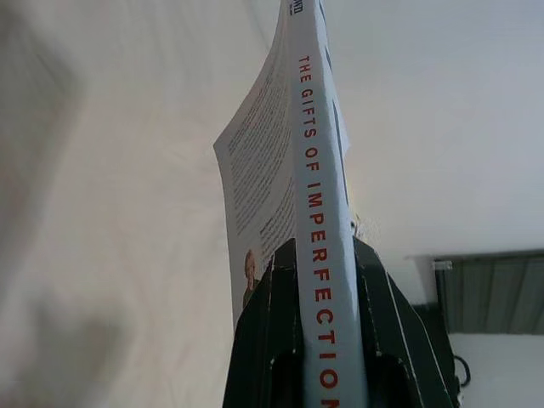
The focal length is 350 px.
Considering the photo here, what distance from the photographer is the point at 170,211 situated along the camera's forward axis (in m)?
0.428

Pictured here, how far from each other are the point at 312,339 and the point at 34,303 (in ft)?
0.876

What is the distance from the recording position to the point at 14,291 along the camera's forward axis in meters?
0.241

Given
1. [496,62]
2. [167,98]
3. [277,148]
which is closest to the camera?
[277,148]

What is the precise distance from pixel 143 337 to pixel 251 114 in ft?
0.892

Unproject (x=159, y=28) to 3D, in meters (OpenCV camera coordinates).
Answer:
(-0.163, -0.241, 0.476)

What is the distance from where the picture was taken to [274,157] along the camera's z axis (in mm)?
151

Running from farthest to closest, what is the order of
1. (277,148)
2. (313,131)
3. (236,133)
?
(236,133) → (277,148) → (313,131)

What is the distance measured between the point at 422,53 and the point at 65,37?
0.775m

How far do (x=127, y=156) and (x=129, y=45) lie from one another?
0.470ft

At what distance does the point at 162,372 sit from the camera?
1.182 ft

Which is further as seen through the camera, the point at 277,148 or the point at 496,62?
the point at 496,62

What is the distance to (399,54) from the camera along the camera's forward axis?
84.3cm

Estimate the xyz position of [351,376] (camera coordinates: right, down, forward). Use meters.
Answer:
(0.013, 0.031, 0.061)

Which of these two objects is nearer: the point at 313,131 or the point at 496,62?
the point at 313,131

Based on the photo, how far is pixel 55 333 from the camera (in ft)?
0.862

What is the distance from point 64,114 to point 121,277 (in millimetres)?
159

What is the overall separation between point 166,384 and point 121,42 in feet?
1.262

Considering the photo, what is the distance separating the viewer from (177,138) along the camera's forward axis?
1.545ft

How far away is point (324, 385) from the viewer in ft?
0.202

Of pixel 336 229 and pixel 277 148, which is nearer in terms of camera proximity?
pixel 336 229

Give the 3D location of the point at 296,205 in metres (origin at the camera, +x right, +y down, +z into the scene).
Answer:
(0.004, 0.001, 0.079)

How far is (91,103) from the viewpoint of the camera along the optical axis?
0.339 metres
